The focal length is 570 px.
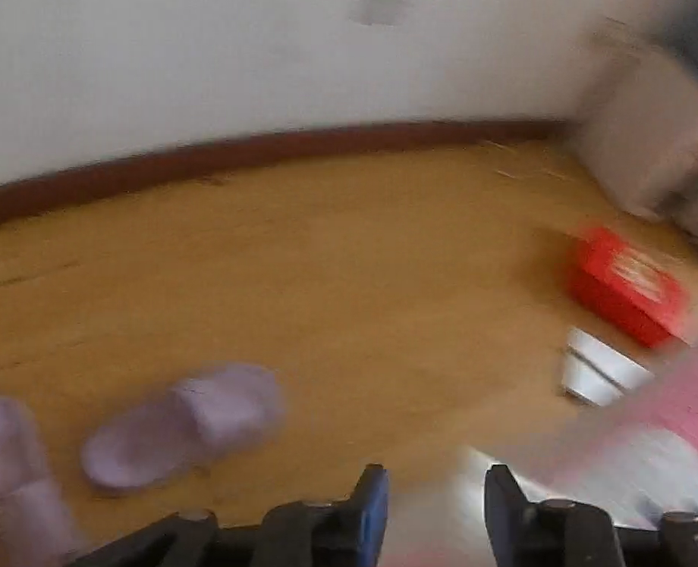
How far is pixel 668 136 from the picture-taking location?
1.026 meters

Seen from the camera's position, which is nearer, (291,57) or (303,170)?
(291,57)

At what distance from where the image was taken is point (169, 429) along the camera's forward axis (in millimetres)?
645

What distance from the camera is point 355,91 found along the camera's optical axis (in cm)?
88.9

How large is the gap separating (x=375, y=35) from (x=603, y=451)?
28.29 inches

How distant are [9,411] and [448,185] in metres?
0.829

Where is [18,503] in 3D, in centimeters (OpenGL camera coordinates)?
(-39.9, -23.8, -54.9)

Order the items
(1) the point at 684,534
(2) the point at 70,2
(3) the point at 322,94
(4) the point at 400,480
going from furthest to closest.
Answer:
(3) the point at 322,94 > (4) the point at 400,480 > (2) the point at 70,2 > (1) the point at 684,534

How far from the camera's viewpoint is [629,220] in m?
1.177

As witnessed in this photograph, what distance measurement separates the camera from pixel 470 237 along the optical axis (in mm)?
992

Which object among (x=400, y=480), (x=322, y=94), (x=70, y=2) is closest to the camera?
(x=70, y=2)

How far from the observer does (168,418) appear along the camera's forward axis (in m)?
0.648

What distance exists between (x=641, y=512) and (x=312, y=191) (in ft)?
2.614

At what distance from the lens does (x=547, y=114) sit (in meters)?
1.147

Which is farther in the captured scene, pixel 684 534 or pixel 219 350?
pixel 219 350

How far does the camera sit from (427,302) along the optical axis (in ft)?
2.908

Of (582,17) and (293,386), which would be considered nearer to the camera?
(293,386)

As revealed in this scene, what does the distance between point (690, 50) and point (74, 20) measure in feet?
3.681

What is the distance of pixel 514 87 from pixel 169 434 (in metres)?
0.868

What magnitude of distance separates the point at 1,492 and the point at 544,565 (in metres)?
0.681

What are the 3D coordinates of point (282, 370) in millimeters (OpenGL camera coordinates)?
(-90, -115, -757)

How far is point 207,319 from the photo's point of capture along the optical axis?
2.522 ft

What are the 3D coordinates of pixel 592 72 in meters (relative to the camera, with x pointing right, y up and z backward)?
(0.495, 0.463, -1.070)
